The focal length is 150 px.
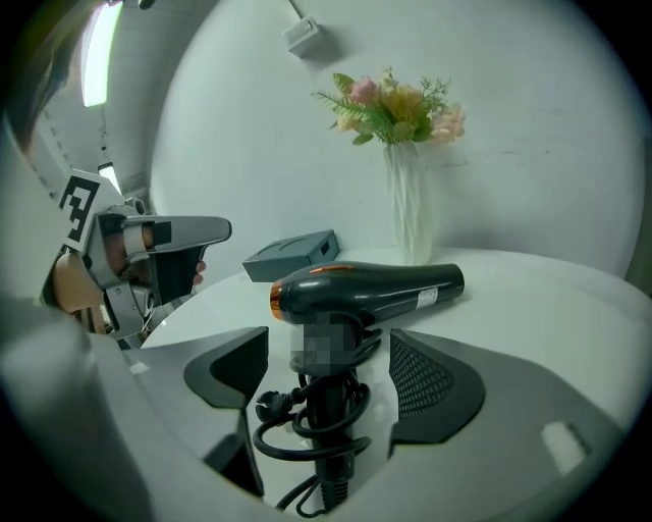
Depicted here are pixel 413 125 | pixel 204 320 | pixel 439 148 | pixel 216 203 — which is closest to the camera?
pixel 413 125

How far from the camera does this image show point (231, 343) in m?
0.061

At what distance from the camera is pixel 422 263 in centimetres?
25.0

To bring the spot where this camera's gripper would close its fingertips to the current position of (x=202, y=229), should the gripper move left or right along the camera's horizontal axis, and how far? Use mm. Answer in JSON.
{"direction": "left", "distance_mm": 117}

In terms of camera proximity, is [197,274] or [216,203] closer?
[197,274]

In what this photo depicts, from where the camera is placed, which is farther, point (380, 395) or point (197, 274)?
point (197, 274)

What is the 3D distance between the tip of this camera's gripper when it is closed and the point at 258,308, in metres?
0.256

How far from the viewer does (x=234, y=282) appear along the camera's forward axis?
0.489m

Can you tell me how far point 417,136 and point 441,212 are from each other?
0.176 metres

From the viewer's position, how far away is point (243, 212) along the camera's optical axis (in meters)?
0.573

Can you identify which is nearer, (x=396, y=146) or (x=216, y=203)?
(x=396, y=146)

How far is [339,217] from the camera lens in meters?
0.393

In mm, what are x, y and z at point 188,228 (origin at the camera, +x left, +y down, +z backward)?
(131, -26, -116)

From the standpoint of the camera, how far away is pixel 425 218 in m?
0.213

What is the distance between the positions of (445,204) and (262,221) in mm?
562

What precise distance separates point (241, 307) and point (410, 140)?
0.468m

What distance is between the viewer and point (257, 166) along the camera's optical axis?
17.14 inches

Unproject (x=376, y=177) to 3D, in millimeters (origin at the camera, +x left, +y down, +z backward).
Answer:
(-108, -171, -306)

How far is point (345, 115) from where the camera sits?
0.542ft

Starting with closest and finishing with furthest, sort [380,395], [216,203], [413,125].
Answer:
1. [380,395]
2. [413,125]
3. [216,203]

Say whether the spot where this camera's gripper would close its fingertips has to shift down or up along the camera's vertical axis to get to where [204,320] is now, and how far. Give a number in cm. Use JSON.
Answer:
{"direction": "down", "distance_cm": 12.2}

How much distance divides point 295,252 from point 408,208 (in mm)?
235

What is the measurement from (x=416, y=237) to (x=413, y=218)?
31 millimetres

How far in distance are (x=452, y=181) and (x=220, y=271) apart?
128.5 centimetres

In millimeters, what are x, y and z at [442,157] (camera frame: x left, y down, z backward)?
(-224, -191, -225)

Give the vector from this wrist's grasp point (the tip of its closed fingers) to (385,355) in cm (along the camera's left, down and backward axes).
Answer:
(-7.2, 5.7, -4.1)

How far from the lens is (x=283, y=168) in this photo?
0.398 metres
